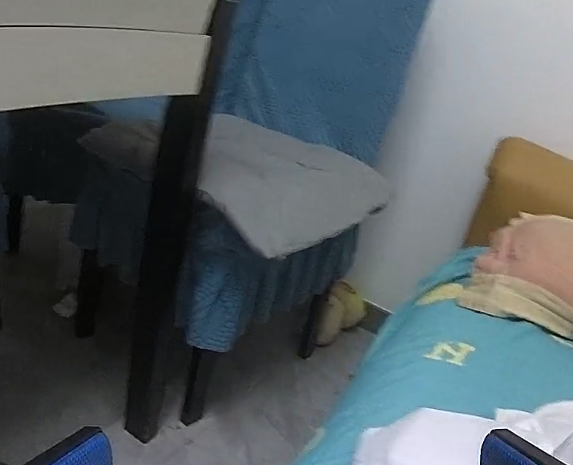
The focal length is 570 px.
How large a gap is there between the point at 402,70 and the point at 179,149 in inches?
19.74

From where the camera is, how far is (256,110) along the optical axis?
120.8 centimetres

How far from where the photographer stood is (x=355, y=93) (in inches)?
42.57

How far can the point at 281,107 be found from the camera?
1.171 meters

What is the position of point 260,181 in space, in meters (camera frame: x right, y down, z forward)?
(-0.038, -0.074, 0.846)

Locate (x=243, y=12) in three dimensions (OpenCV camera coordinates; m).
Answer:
(-0.098, -0.501, 1.246)

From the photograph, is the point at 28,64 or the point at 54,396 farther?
the point at 54,396

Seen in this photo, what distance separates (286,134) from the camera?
1.155m

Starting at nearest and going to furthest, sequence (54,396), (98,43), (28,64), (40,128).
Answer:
(28,64)
(98,43)
(54,396)
(40,128)

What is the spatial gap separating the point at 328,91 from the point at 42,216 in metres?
0.906

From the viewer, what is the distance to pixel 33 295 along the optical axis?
1.207m

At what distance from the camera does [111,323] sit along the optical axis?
118.7 cm

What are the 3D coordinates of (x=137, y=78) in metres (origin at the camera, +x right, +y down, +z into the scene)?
(-0.157, -0.165, 0.584)

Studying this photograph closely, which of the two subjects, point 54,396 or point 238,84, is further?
point 238,84

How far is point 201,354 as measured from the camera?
3.088 ft

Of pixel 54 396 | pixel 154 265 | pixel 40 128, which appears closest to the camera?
pixel 154 265

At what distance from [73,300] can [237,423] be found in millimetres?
452

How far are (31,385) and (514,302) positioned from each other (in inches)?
32.52

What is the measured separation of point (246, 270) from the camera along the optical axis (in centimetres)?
86.9

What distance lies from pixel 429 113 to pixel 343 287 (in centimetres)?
44.2

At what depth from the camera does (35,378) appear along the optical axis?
97.7 cm

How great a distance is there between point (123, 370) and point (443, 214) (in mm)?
757

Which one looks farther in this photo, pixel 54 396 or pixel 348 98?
pixel 348 98
